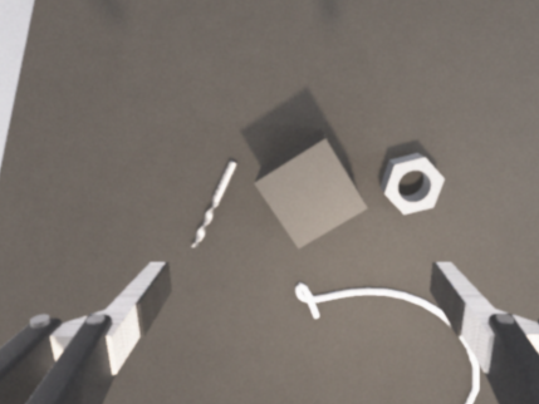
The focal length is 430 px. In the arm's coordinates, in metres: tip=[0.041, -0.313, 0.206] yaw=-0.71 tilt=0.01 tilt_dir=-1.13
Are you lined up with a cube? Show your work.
Cube: pixel (309, 190)
Where the gripper would land: (299, 192)
Gap right in the image ~ 0.007 m
Gap up in the image ~ 0.002 m
Image right, in the arm's axes = (cos(yaw), sin(yaw)) = (cos(-0.71), sin(-0.71)) = (0.758, -0.652)
Image up, in the arm's axes = (-sin(yaw), cos(yaw)) = (0.652, 0.758)
Move = gap right * image right + gap up * image up = 0.007 * (0.758, -0.652) + 0.002 * (0.652, 0.758) = (0.007, -0.003) m
Target = tip + move = (0.041, -0.313) + (0.007, -0.003) = (0.048, -0.316) m
Length of the move = sqrt(0.007**2 + (-0.003)**2) = 0.008 m
Lined up (within 0.02 m)? 0.008 < 0.02, so yes
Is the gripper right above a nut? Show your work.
Nut: pixel (420, 196)
Where the gripper would land: (299, 192)
Gap right in the image ~ 0.092 m
Gap up in the image ~ -0.015 m
Image right, in the arm's axes = (cos(yaw), sin(yaw)) = (cos(-0.71), sin(-0.71)) = (0.758, -0.652)
Image up, in the arm's axes = (-sin(yaw), cos(yaw)) = (0.652, 0.758)
Move = gap right * image right + gap up * image up = 0.092 * (0.758, -0.652) + (-0.015) * (0.652, 0.758) = (0.060, -0.071) m
Target = tip + move = (0.041, -0.313) + (0.060, -0.071) = (0.101, -0.384) m
Length of the move = sqrt(0.060**2 + (-0.071)**2) = 0.093 m
Lined up (within 0.02 m)? 0.093 >= 0.02, so no
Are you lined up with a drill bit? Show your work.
Drill bit: pixel (216, 200)
Where the gripper would land: (299, 192)
Gap right in the image ~ -0.064 m
Gap up in the image ~ -0.018 m
Image right, in the arm's axes = (cos(yaw), sin(yaw)) = (cos(-0.71), sin(-0.71)) = (0.758, -0.652)
Image up, in the arm's axes = (-sin(yaw), cos(yaw)) = (0.652, 0.758)
Move = gap right * image right + gap up * image up = -0.064 * (0.758, -0.652) + (-0.018) * (0.652, 0.758) = (-0.060, 0.028) m
Target = tip + move = (0.041, -0.313) + (-0.060, 0.028) = (-0.019, -0.285) m
Length of the move = sqrt((-0.060)**2 + 0.028**2) = 0.066 m
Lined up (within 0.02 m)? 0.066 >= 0.02, so no
